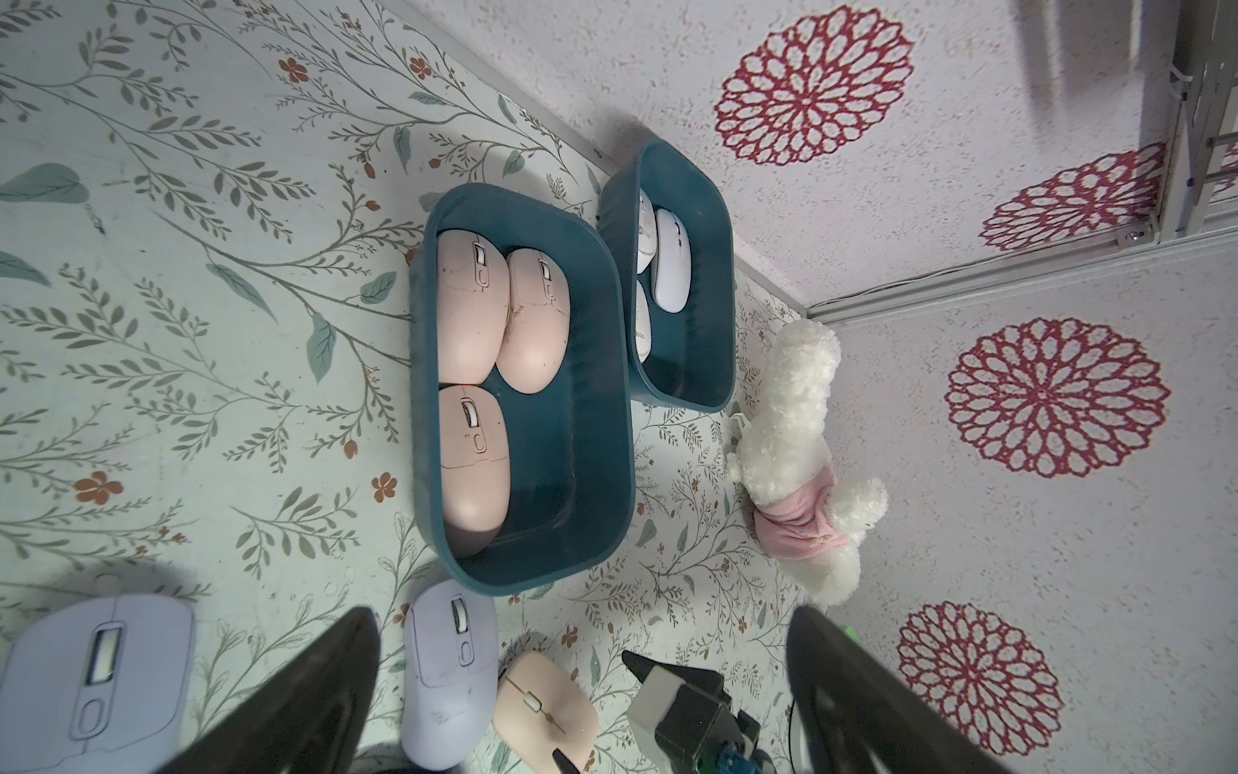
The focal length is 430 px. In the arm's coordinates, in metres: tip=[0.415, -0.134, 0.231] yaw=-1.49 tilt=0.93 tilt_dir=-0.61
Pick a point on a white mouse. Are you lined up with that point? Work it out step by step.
White mouse: at (672, 262)
Spot straight below the gripper: (345, 530)
Gap right in the image ~ 0.299 m
Gap up in the image ~ 0.253 m
Image right, in the arm's axes = (cos(yaw), sin(yaw)) = (cos(-1.49), sin(-1.49)) = (0.081, -0.997)
Image up, in the arm's axes = (-sin(yaw), cos(yaw)) = (0.997, 0.081)
Move = gap right * image right + gap up * image up = 0.299 * (0.081, -0.997) + 0.253 * (0.997, 0.081) = (0.276, -0.278) m
Target = tip + move = (0.415, -0.134) + (0.276, -0.278) = (0.691, -0.412) m
Length of the move = sqrt(0.276**2 + (-0.278)**2) = 0.392 m
Lined up (within 0.02 m)? 0.392 >= 0.02, so no
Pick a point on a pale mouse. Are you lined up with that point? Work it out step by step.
Pale mouse: at (535, 340)
Spot straight below the gripper: (345, 530)
Gap right in the image ~ 0.116 m
Gap up in the image ~ 0.130 m
Image right, in the arm's axes = (cos(yaw), sin(yaw)) = (cos(-1.49), sin(-1.49)) = (0.081, -0.997)
Image up, in the arm's axes = (-sin(yaw), cos(yaw)) = (0.997, 0.081)
Move = gap right * image right + gap up * image up = 0.116 * (0.081, -0.997) + 0.130 * (0.997, 0.081) = (0.139, -0.105) m
Target = tip + move = (0.415, -0.134) + (0.139, -0.105) = (0.554, -0.239) m
Length of the move = sqrt(0.139**2 + (-0.105)**2) = 0.174 m
Lined up (within 0.02 m)? 0.174 >= 0.02, so no
